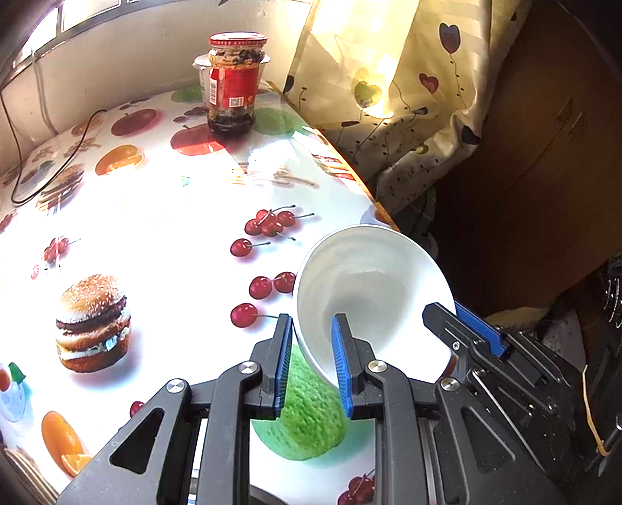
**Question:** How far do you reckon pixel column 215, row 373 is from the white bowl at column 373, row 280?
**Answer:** 12.7 centimetres

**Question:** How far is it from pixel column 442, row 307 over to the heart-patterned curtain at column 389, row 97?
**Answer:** 38.2 centimetres

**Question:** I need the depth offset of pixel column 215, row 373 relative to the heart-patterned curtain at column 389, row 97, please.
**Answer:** -19.3 centimetres

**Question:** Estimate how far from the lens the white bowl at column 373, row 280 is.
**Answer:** 15.9 centimetres

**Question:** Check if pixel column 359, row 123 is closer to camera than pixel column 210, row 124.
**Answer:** no

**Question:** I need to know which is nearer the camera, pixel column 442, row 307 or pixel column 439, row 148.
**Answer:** pixel column 442, row 307

